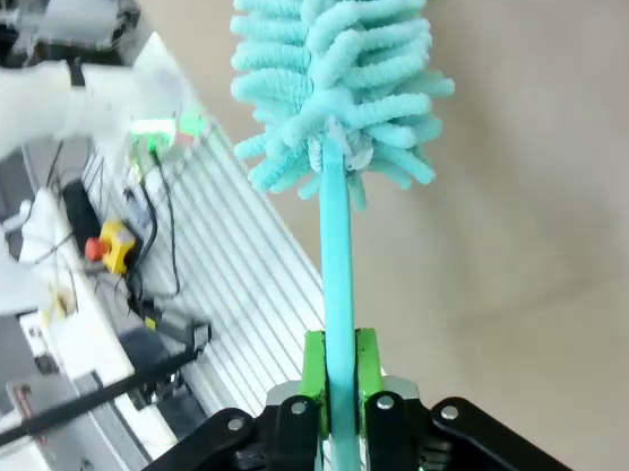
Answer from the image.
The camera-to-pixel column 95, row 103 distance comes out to 512 mm.
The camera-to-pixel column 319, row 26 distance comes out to 125 mm.
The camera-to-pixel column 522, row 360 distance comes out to 289 mm.
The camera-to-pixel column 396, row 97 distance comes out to 130 mm.
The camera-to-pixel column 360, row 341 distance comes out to 130 mm.
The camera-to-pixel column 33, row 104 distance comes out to 413 mm.
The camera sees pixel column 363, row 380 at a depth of 114 mm.
